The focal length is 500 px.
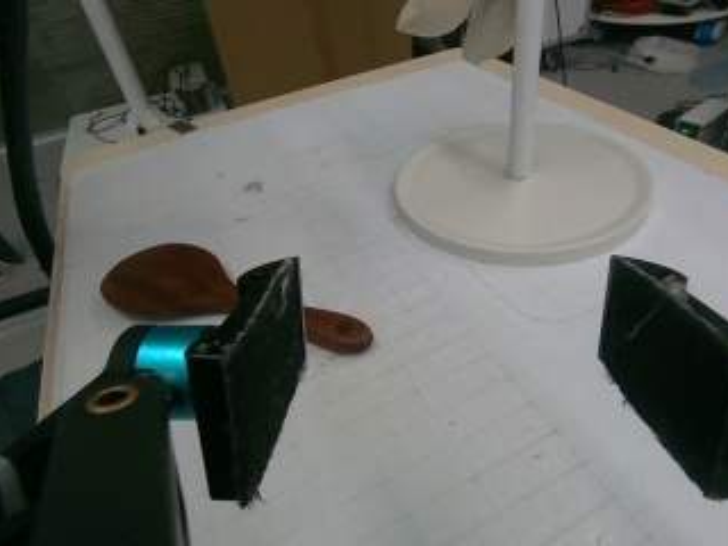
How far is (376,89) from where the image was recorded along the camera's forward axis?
25.05 inches

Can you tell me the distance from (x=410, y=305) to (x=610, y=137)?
28.7 cm

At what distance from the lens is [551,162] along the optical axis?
41.3cm

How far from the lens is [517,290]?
31.9cm

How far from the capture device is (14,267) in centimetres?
171.4

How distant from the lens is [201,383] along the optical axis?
70mm

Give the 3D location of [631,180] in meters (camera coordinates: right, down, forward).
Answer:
(0.211, -0.073, 0.374)

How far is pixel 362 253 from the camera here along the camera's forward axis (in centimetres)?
37.5

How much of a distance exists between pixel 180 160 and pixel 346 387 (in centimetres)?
38.1

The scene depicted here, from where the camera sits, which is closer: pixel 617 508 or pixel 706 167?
pixel 617 508

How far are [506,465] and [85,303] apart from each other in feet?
1.052

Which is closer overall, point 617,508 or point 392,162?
point 617,508

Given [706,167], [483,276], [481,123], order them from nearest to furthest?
[483,276], [706,167], [481,123]

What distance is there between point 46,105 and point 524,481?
308.4 centimetres

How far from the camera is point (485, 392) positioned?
26.4 centimetres

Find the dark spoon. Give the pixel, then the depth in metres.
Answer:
(176, 278), 0.374 metres

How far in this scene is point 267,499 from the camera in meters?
0.240

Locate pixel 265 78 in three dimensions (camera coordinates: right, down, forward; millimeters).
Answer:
(-390, -776, 2002)
